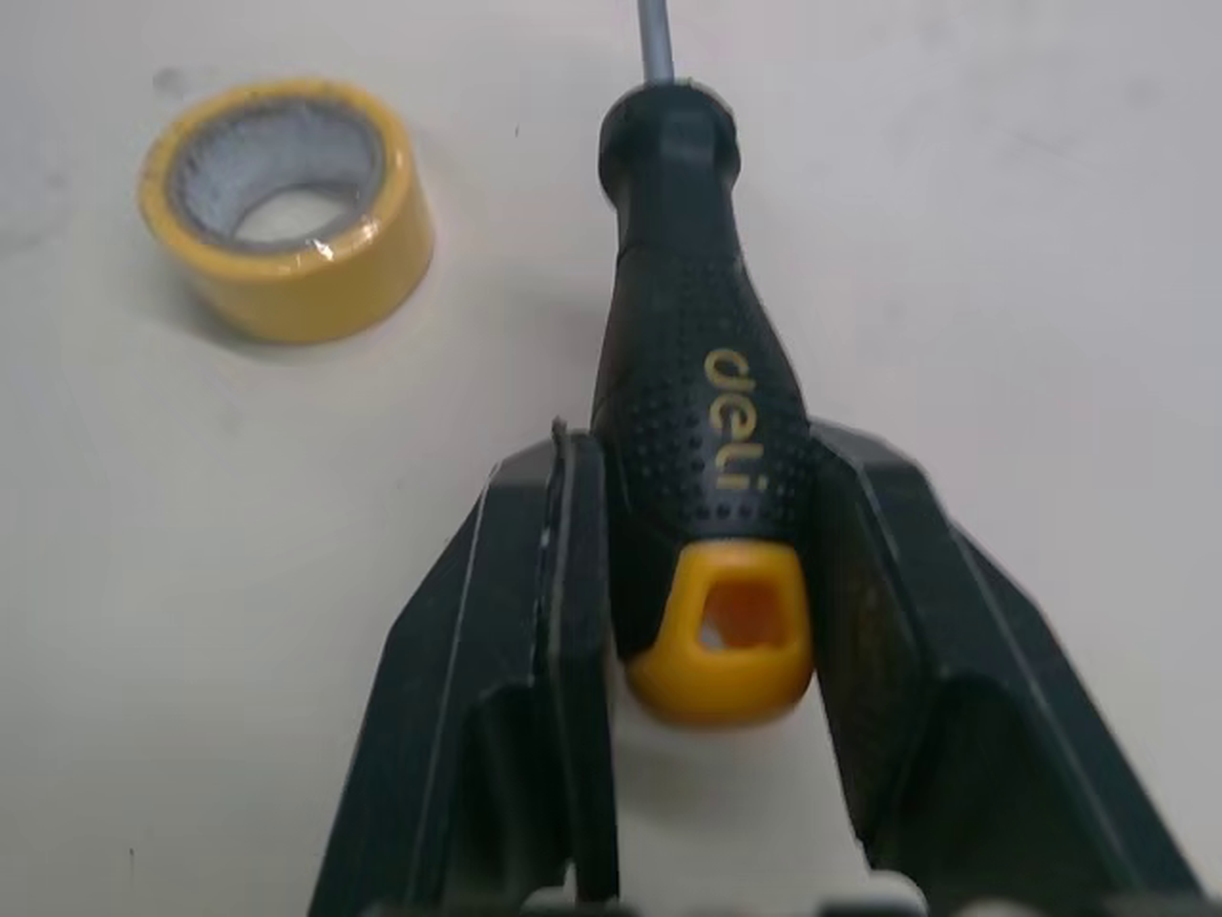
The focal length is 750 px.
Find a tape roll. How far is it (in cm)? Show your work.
Position in the image: (252, 144)
Endpoints: (250, 86), (320, 341)
Apparent size = √((320 − 250)² + (341 − 86)²) = 264 px
Real size ≈ 4.9 cm
Depth = focal length × real size / apparent size = 750 × 4.9 / 264 = 13.9 cm
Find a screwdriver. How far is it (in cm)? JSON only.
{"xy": [697, 425], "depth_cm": 7.8}
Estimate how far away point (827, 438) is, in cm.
8.2
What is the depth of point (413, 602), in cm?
6.4
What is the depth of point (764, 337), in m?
0.087
